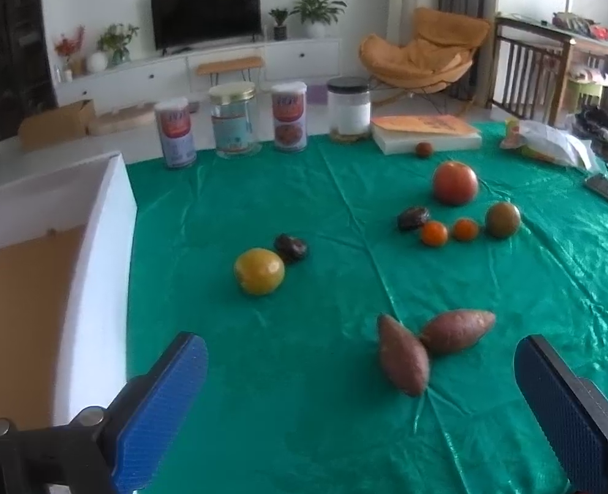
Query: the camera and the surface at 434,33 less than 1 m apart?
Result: No.
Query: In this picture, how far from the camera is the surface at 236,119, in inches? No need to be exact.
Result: 25 in.
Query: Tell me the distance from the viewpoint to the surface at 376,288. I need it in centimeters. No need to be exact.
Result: 40 cm.
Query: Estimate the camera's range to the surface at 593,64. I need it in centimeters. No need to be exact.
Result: 205 cm.
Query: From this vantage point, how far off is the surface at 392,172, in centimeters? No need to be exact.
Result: 60 cm.
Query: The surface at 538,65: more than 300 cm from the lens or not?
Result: No.
